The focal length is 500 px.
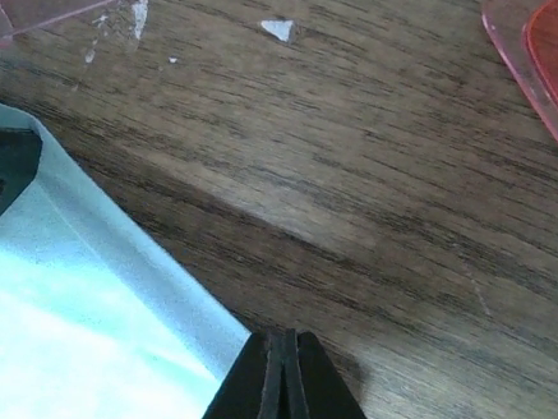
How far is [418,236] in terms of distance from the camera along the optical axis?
119 mm

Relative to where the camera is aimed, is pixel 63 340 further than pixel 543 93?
Yes

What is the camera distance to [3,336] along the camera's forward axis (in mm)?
142

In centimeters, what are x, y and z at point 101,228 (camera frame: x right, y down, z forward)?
(-4.6, 0.5, 13.0)

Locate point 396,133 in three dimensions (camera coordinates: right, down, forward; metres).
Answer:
(0.028, -0.018, 0.117)

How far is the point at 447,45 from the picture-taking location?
0.368 ft

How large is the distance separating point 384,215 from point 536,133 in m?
0.038

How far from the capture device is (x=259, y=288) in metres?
0.129

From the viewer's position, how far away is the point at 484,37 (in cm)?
11.0

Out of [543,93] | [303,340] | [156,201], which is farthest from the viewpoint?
[156,201]

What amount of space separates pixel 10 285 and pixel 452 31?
0.133 m

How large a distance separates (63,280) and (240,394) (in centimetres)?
8.4

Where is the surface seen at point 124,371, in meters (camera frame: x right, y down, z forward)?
(-0.041, 0.043, 0.134)

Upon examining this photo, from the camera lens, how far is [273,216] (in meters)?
0.125

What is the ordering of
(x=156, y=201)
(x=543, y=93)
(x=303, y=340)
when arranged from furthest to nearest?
(x=156, y=201)
(x=543, y=93)
(x=303, y=340)

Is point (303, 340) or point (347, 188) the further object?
point (347, 188)

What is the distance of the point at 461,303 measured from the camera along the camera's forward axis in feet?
0.392

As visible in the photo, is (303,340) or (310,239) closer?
(303,340)

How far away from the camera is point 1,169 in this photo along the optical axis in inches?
4.62

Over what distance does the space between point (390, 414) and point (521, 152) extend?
0.071 meters

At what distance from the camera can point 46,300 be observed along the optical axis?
13.7 cm

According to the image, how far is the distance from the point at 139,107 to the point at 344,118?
0.174ft

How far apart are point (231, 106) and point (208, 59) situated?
0.013m
